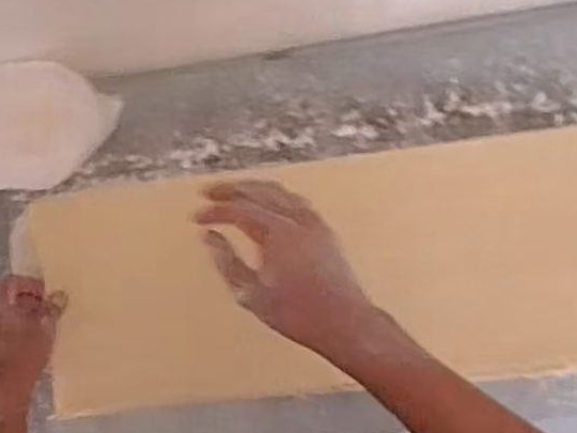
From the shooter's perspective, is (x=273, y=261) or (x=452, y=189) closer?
(x=273, y=261)

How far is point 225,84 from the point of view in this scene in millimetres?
762

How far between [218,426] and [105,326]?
0.157 meters

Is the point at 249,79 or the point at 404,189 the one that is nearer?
the point at 249,79

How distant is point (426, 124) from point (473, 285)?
0.675 ft

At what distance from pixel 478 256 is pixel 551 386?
175mm

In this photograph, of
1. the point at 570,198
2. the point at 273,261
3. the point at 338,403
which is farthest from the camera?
the point at 570,198

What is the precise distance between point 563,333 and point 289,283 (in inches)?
17.09

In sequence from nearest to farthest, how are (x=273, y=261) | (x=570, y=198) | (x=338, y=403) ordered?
(x=273, y=261), (x=338, y=403), (x=570, y=198)

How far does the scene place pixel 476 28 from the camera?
771mm

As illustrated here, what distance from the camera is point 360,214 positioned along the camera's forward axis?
2.928 feet

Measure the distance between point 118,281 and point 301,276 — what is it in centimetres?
29.5

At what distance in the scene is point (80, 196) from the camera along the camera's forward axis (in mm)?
735

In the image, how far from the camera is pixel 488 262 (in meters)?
0.859

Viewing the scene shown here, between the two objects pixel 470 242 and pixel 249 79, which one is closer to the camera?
pixel 249 79

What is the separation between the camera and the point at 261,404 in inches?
28.98

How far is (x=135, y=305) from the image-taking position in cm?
74.1

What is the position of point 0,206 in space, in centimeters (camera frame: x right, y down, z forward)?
(-30.1, -1.2, 72.9)

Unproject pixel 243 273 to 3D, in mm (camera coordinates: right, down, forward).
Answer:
(-35, 42, 535)

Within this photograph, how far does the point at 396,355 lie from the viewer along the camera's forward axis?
50.2 cm

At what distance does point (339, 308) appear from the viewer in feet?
1.672

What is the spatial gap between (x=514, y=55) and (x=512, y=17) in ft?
0.113

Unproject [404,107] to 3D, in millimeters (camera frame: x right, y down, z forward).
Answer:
(108, -103, 767)
